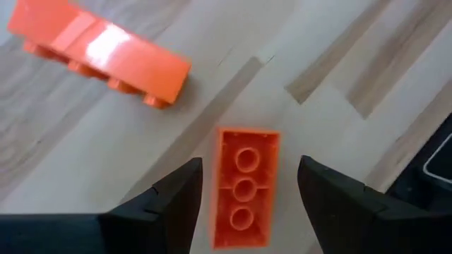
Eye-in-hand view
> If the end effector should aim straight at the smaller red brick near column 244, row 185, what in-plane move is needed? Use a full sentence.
Depth aside, aligning with the smaller red brick near column 244, row 185 needs a move of 0.2 cm to the left and 1.2 cm down.
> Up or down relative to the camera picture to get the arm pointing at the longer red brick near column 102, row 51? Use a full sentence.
For pointing at the longer red brick near column 102, row 51, the required shift in the wrist image is up.
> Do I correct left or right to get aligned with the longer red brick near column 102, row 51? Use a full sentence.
The lateral correction needed for the longer red brick near column 102, row 51 is to the left.
